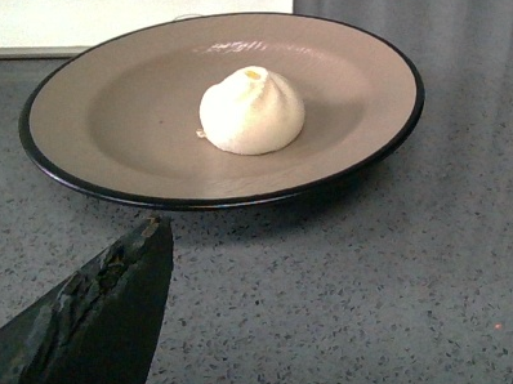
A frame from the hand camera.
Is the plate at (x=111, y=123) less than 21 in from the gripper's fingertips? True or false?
true
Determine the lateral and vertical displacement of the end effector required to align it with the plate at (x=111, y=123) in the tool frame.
left: 5.4 in, down: 3.4 in
